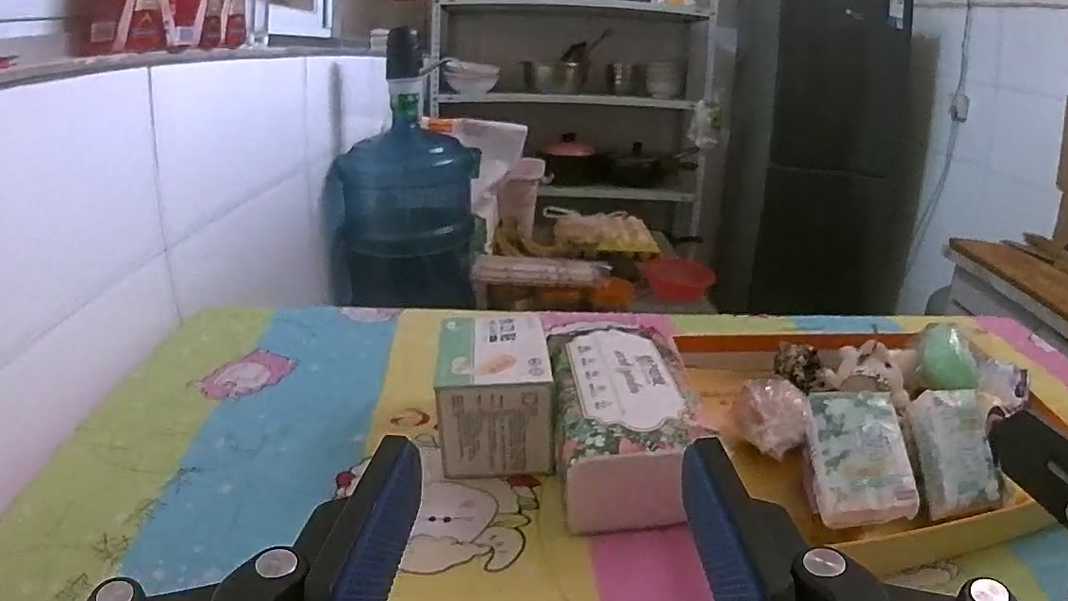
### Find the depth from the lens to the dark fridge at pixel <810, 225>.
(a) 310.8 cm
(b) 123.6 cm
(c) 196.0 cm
c

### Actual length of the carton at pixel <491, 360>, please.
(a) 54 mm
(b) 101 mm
b

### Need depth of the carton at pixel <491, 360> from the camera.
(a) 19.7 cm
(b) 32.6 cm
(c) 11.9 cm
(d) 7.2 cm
b

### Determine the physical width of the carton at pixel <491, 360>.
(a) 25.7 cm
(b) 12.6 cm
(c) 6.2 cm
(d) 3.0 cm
c

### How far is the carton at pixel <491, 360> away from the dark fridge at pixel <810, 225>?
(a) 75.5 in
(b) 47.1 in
a

